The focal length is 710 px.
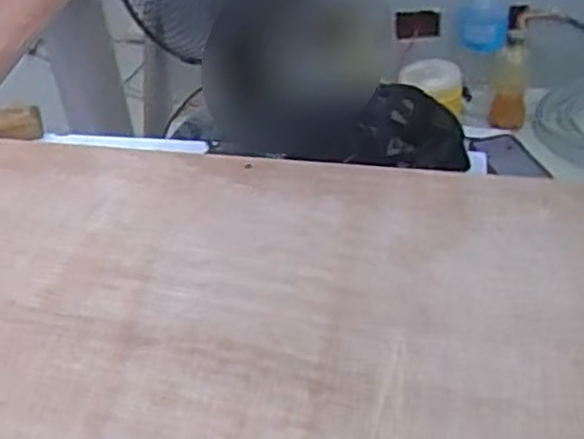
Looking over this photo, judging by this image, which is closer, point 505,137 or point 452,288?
point 452,288

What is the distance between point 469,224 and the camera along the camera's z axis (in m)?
0.599

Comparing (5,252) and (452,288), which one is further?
(5,252)

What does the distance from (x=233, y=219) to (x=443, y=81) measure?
0.483 meters

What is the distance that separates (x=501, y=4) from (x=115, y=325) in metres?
0.843

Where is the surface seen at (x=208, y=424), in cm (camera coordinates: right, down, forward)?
(-5.8, 14.2, 50.0)

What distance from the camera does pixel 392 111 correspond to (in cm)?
75.9

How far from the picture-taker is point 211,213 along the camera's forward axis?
2.155 feet

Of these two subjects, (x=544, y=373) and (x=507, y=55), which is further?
(x=507, y=55)

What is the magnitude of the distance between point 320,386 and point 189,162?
0.290 meters

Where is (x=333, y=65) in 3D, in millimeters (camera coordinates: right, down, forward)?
(64, -238, 1094)

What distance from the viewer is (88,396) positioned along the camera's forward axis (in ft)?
1.711

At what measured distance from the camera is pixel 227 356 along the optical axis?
1.761ft

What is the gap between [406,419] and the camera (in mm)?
483

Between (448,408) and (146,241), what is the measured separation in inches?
11.78

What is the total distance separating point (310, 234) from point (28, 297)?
24.3 cm

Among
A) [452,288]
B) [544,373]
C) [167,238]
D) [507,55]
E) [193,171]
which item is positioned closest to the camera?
[544,373]

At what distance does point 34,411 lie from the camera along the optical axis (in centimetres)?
52.1

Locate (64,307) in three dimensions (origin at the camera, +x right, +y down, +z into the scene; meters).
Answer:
(-0.185, 0.072, 0.588)

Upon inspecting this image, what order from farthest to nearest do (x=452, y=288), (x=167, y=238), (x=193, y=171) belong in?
1. (x=193, y=171)
2. (x=167, y=238)
3. (x=452, y=288)

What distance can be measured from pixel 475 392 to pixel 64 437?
0.287 m

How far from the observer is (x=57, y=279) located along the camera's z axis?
616 mm

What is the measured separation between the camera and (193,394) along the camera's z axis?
0.517 m
